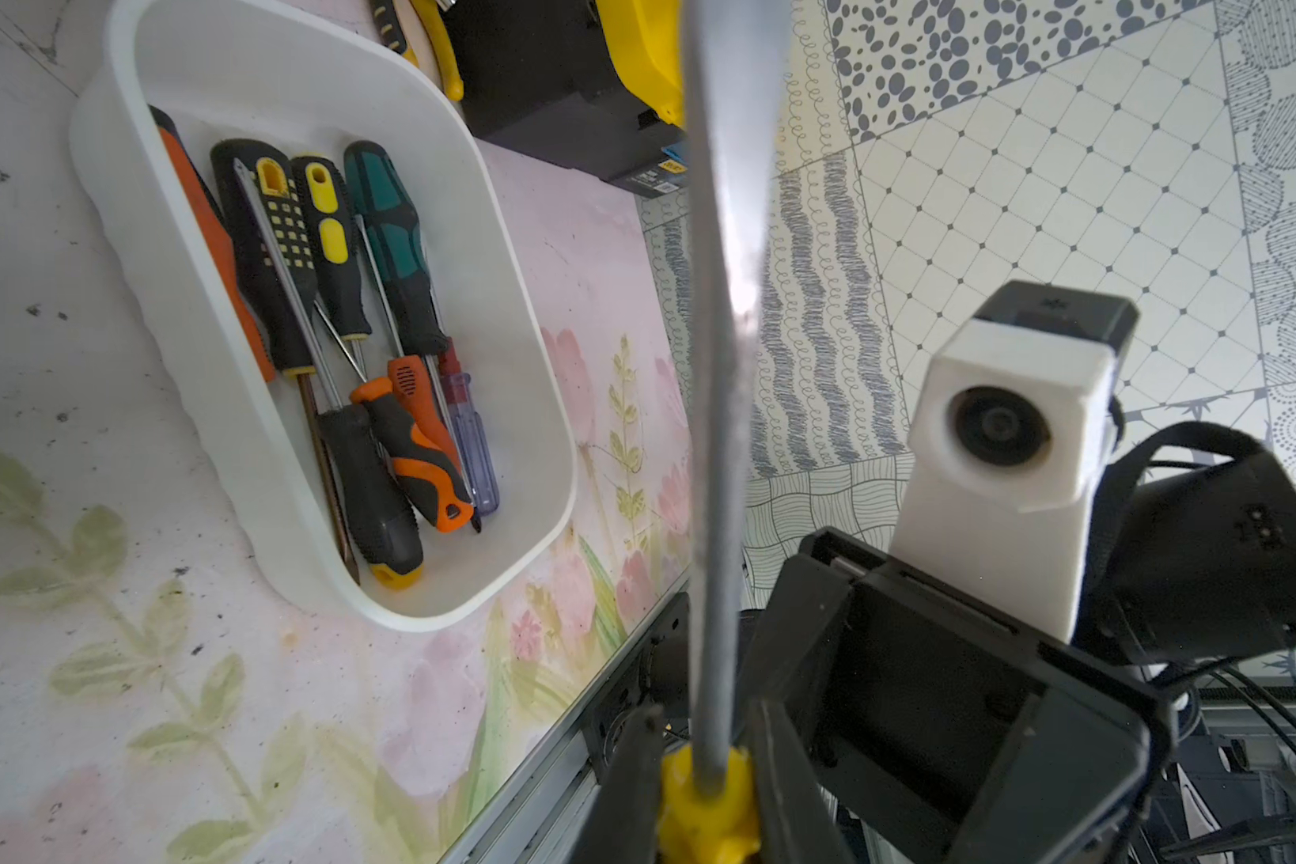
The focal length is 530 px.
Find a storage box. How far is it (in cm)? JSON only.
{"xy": [215, 54], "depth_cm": 21.3}
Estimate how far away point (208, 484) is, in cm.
21.6
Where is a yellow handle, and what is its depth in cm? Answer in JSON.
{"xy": [426, 7], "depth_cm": 36.1}
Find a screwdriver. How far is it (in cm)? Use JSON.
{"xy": [378, 512], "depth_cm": 25.5}
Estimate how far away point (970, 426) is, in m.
0.126
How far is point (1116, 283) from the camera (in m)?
0.568
